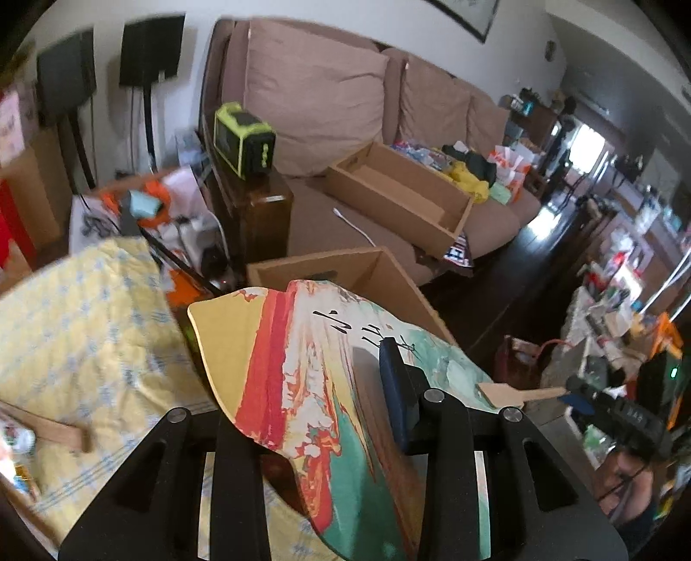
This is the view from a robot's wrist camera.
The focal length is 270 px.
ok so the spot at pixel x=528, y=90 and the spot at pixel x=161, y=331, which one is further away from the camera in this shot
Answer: The spot at pixel x=528, y=90
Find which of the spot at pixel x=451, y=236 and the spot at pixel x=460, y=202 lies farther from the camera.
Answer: The spot at pixel x=460, y=202
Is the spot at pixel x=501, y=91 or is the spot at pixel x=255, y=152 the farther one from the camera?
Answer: The spot at pixel x=501, y=91
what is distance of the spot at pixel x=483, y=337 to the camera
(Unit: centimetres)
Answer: 108.8 cm
